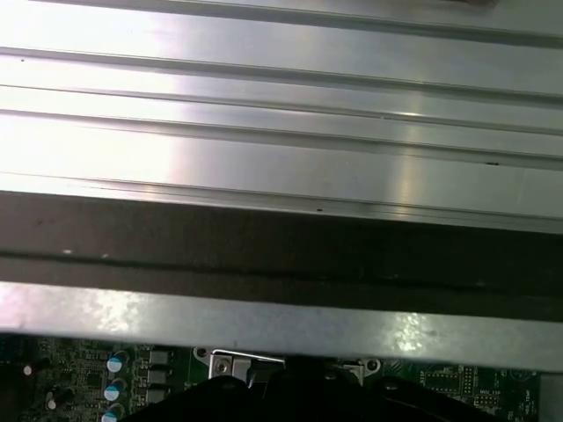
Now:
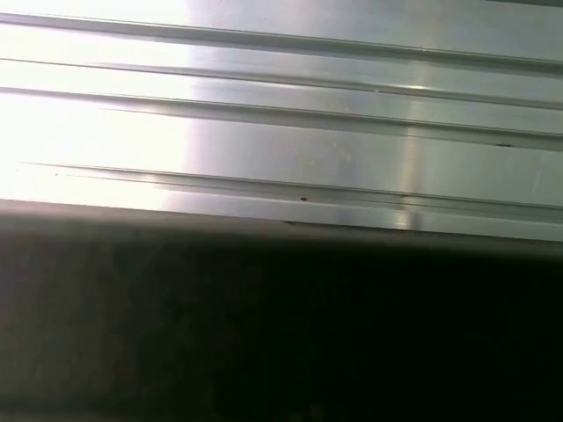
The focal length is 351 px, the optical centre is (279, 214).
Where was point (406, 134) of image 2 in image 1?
[404, 153]
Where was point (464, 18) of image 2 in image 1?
[456, 57]
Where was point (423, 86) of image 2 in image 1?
[421, 113]
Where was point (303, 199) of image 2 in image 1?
[318, 210]
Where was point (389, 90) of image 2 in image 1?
[392, 117]
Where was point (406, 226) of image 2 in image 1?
hidden
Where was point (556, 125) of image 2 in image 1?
[535, 146]
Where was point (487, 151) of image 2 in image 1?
[477, 169]
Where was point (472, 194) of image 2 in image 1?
[465, 206]
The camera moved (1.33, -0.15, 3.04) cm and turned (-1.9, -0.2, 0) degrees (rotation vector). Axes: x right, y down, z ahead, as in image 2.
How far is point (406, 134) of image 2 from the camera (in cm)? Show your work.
In image 1: (404, 153)
Lens distortion: small
Corrected for the turn = (404, 153) rotated by (1.9, 0.2, 0) degrees = (406, 141)
Shift in y = 141 - 134 = 7 px, too small to triangulate
Depth ≈ 19.5 cm
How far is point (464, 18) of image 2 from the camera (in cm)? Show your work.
In image 1: (456, 57)
Lens distortion: small
Corrected for the turn = (456, 57) rotated by (1.9, 0.2, 0) degrees = (460, 43)
Shift in y = 43 - 18 = 25 px
Pixels from centre = 43 - 214 = -171 px
Depth = (focal length × move down - pixels from centre × move ahead) / shift = (351 × (-0.15) - (-171) × 3.04) / 25 = (-52.65 - (-519.84)) / 25 = 467.19 / 25 = 18.7 cm
